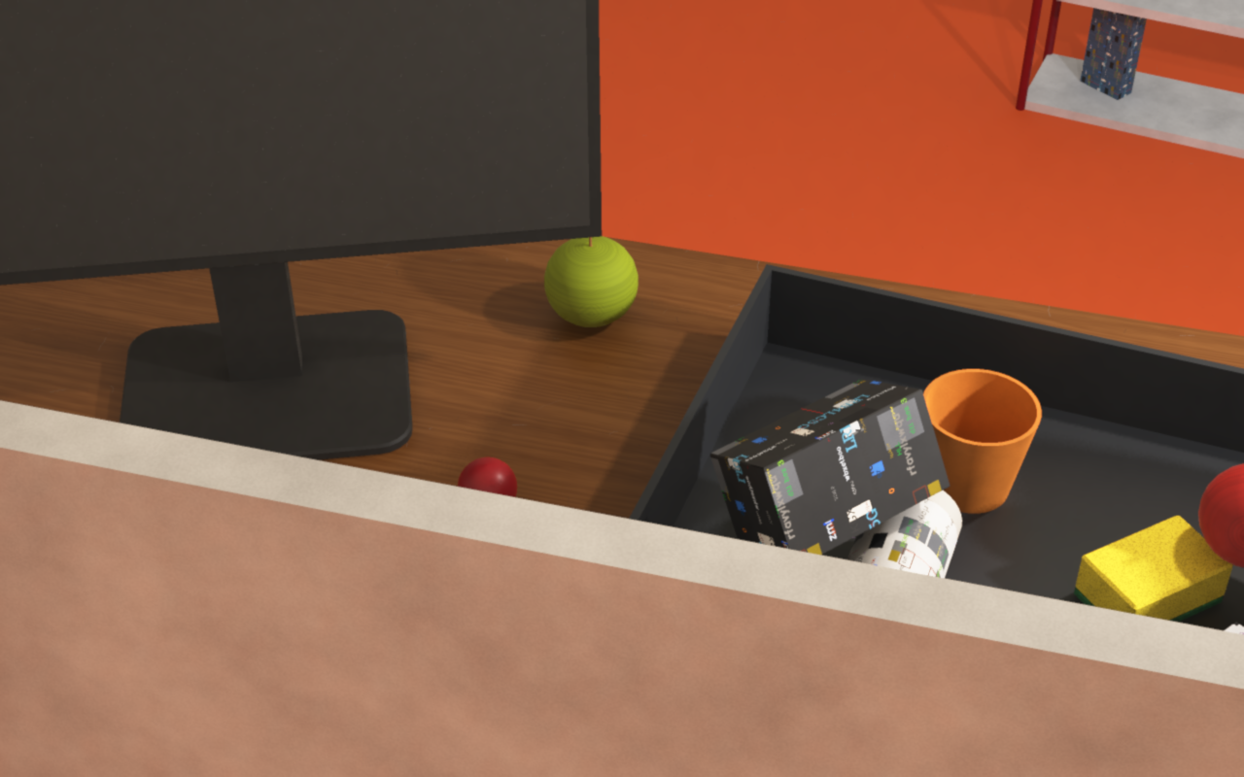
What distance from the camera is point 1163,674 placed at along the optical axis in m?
0.483

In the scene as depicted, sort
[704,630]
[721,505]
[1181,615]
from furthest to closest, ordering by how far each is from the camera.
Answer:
[721,505] → [1181,615] → [704,630]

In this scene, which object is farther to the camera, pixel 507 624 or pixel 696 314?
pixel 696 314

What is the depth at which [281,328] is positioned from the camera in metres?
1.362

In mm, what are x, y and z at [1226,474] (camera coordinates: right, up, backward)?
(398, -57, -1179)

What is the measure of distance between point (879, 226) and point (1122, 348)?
1.606 meters

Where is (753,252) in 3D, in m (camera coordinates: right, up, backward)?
(0.210, 0.218, -2.852)

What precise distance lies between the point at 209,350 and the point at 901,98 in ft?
6.665

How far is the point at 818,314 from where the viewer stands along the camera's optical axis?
1399 millimetres

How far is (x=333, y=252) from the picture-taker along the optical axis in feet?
4.306

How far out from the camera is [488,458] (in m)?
1.275

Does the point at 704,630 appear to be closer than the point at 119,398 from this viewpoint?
Yes

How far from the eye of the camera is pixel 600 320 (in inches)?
56.22

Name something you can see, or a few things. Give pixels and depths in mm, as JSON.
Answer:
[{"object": "sponge", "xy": [1155, 573], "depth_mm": 1188}, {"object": "monitor", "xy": [286, 177], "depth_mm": 1265}]

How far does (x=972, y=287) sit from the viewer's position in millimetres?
2779

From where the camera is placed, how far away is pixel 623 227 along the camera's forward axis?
9.528 ft

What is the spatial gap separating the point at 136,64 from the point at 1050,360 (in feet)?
2.271

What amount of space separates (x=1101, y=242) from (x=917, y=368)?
1583 millimetres
